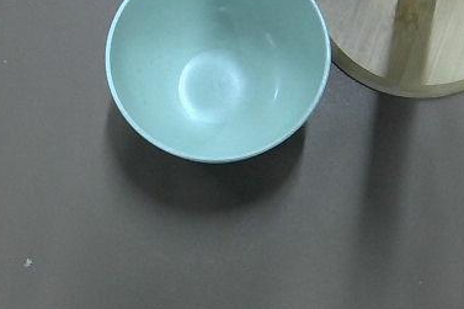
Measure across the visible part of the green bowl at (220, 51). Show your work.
True size ≈ 13.2 cm
Edges: (106, 57), (329, 57)
Size in the image = 329 - 106 = 223 px
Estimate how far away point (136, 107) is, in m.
0.352
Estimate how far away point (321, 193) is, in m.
0.373
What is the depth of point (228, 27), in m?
0.383
